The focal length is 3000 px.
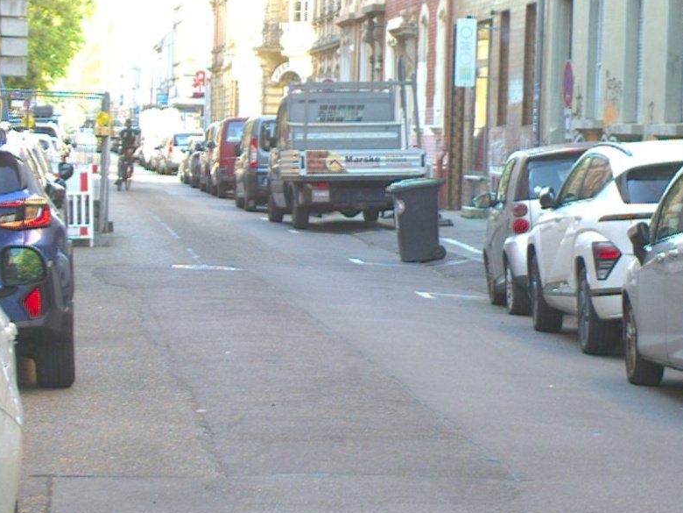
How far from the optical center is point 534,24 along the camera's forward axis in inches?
2095

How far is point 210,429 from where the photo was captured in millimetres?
15694

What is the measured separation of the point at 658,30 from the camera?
41279mm

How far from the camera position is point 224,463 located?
46.7 feet

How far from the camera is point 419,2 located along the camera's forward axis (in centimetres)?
7123

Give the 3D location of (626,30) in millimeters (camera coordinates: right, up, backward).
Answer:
(4178, 3288, -44206)

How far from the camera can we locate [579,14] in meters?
47.9

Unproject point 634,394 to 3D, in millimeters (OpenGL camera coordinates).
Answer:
(1844, -859, -18951)

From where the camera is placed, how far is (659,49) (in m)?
41.3

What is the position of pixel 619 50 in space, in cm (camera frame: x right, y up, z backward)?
(408, 300, -4421)

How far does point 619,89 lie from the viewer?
44.2m

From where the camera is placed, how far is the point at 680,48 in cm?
3936
